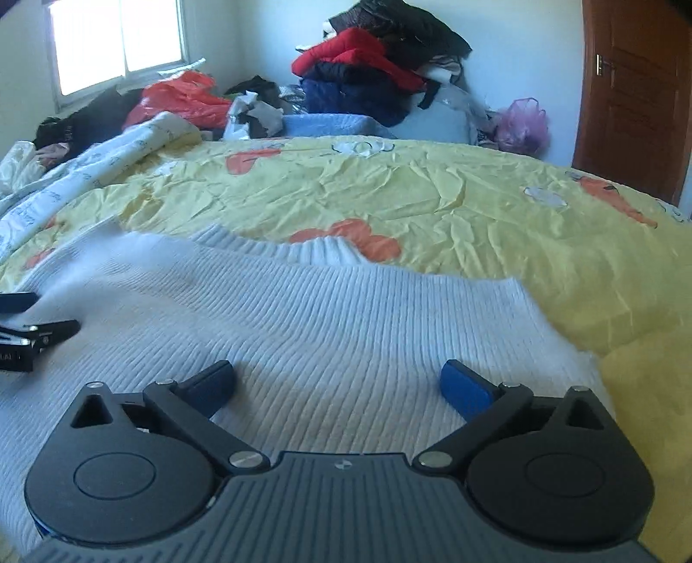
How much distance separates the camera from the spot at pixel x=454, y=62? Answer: 57in
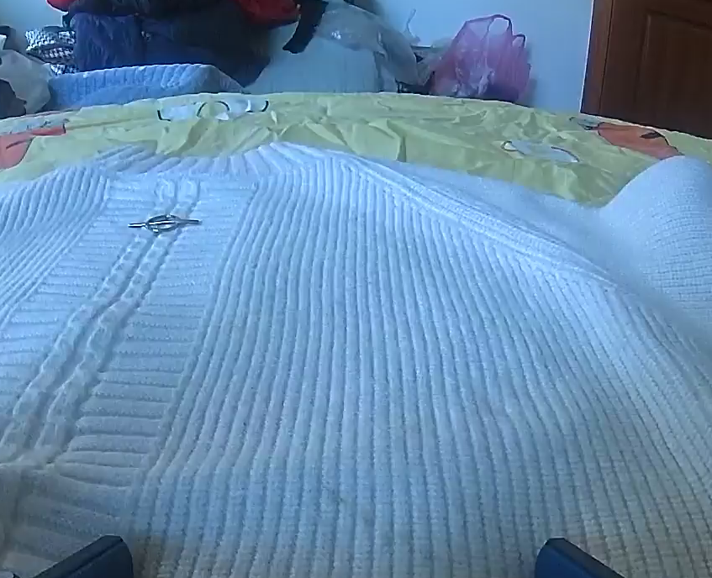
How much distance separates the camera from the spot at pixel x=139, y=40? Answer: 55in
